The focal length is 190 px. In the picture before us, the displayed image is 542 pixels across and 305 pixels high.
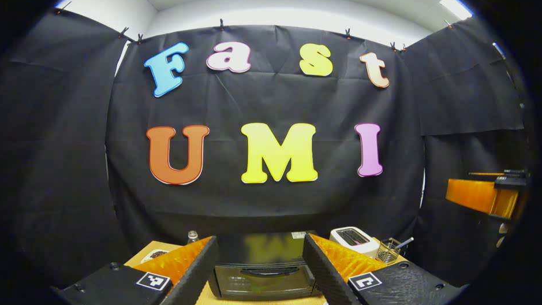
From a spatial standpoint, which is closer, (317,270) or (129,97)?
(317,270)

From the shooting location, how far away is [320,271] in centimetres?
9.3

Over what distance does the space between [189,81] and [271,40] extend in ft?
1.654

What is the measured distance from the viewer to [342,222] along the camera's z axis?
2.527ft

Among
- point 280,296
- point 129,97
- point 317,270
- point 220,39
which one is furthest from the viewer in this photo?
point 220,39

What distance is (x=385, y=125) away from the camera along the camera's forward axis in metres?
0.818

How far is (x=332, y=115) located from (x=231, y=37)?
0.724 metres

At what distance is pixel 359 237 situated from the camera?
1.673 feet

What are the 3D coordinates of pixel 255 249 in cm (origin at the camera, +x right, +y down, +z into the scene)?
(-3.8, 29.5, 42.9)

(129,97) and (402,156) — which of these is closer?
(129,97)

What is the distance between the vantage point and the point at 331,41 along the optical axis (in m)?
0.868

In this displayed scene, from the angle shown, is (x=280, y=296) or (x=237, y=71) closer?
(x=280, y=296)

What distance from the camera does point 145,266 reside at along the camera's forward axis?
2.77 inches

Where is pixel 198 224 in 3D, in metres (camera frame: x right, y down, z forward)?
(-0.318, 0.361, 0.708)

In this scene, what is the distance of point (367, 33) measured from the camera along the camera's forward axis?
0.896 metres

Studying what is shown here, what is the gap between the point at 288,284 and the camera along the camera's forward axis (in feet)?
1.132

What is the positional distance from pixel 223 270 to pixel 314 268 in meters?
0.340

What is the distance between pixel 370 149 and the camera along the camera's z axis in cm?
80.1

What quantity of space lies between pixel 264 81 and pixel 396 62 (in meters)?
0.929

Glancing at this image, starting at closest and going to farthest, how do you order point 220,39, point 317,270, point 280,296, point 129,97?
point 317,270
point 280,296
point 129,97
point 220,39

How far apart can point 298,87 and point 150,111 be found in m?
0.734

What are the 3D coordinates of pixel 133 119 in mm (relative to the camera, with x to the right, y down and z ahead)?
(-670, -192, 704)

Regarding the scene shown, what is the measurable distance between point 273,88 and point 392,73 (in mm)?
784
